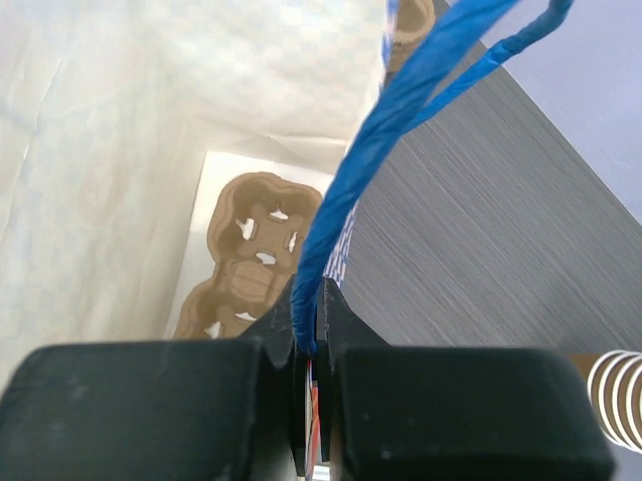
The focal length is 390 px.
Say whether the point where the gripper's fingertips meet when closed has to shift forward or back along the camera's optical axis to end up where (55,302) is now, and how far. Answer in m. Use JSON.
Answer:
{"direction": "forward", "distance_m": 0.074}

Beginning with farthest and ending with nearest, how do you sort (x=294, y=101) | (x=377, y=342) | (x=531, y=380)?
(x=294, y=101) > (x=377, y=342) > (x=531, y=380)

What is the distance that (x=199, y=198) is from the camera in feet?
1.248

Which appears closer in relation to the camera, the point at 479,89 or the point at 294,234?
the point at 294,234

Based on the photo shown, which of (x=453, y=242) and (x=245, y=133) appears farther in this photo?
(x=453, y=242)

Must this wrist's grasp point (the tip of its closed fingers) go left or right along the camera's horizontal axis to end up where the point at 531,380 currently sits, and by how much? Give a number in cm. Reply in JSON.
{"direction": "right", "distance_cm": 2.0}

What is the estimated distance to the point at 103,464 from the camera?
29mm

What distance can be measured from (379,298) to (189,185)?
9.14 inches

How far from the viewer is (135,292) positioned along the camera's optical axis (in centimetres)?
30.8

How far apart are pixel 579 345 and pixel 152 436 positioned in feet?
1.883

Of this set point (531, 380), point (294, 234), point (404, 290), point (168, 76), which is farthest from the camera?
point (404, 290)

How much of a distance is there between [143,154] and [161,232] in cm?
7.4

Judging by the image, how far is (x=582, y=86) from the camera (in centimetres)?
47.9

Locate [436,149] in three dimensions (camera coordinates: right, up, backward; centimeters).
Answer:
(14.3, 11.3, -49.1)

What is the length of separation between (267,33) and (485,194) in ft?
1.159

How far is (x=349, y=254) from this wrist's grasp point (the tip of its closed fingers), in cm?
29.3

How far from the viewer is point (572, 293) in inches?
19.52

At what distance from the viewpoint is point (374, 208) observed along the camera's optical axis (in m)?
0.457

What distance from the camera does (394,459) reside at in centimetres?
2.9

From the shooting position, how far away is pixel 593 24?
0.426 m

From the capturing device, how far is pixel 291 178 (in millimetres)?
397

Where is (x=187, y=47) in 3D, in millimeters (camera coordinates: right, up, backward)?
(-90, 127, -258)

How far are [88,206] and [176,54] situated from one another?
0.116 meters

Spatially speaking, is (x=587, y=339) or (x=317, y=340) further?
(x=587, y=339)

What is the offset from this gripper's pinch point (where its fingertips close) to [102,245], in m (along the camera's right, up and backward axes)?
(-0.141, 0.015, -0.106)

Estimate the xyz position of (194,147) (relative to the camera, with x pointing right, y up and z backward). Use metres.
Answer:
(-0.118, 0.085, -0.359)

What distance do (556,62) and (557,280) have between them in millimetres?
272
